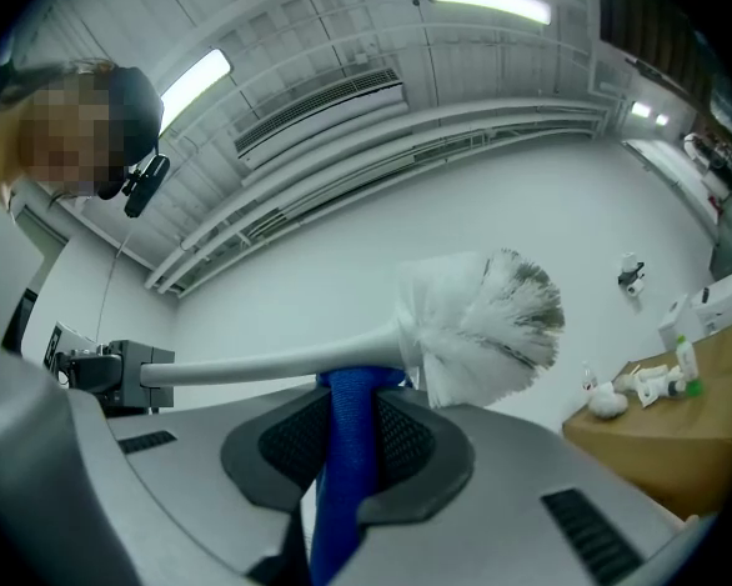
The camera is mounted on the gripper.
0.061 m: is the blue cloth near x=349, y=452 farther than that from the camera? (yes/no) yes
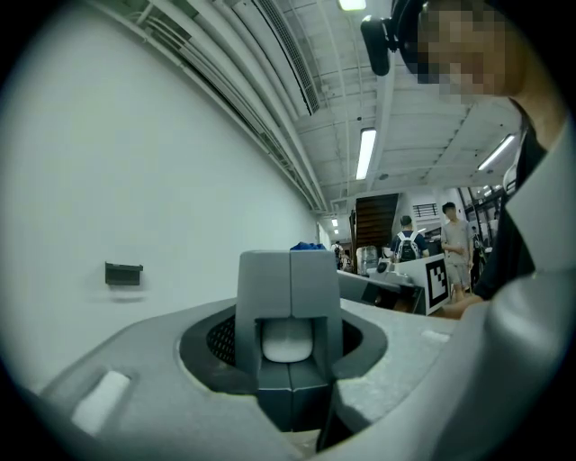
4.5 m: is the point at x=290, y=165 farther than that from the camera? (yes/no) no
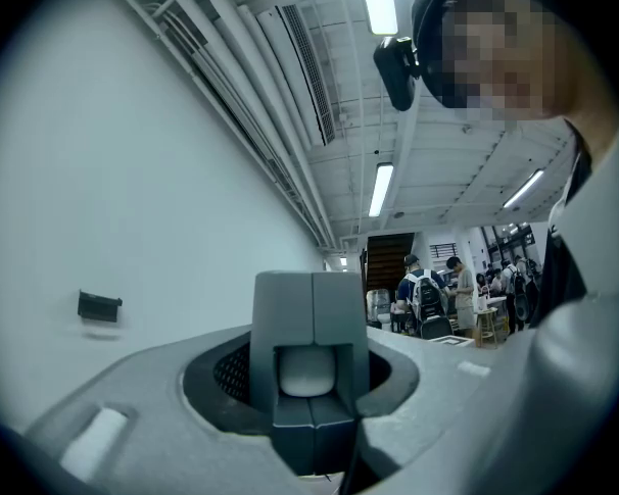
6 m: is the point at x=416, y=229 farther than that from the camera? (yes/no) no
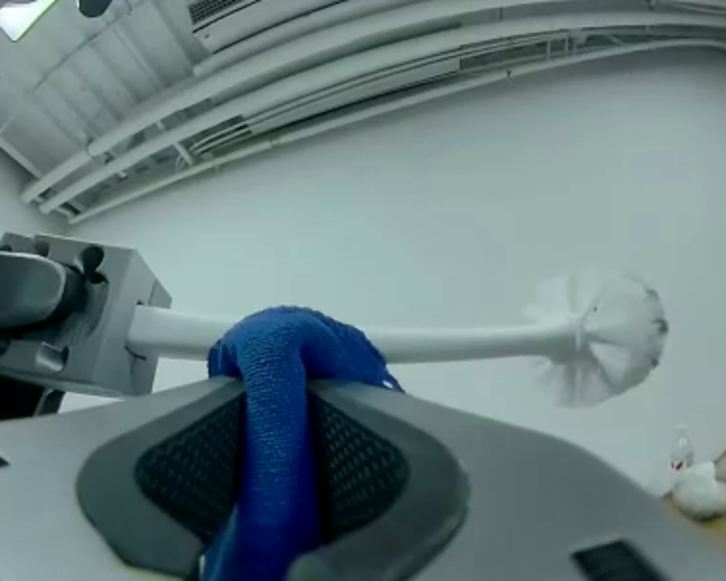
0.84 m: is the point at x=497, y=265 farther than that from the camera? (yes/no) yes
